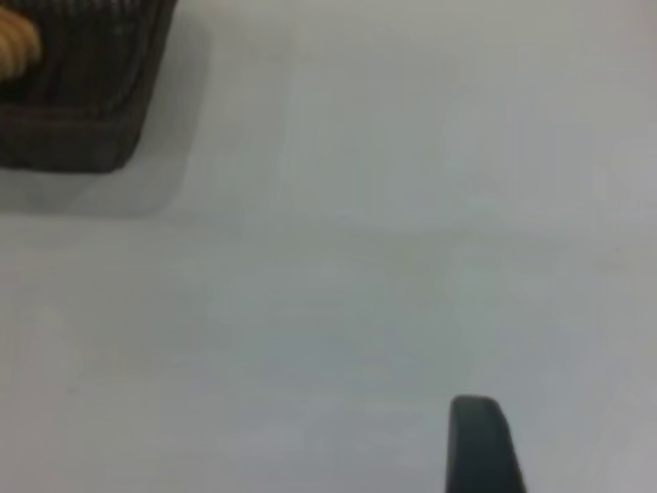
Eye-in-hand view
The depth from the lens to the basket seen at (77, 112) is 45.2 centimeters.
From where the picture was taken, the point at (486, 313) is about 48.9 centimeters away.
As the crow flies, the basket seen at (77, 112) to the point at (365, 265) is 20.6 centimeters.
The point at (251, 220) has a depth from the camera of 52.4 centimeters.
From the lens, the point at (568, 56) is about 61.9 centimeters away.
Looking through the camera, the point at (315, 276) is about 50.1 centimeters away.
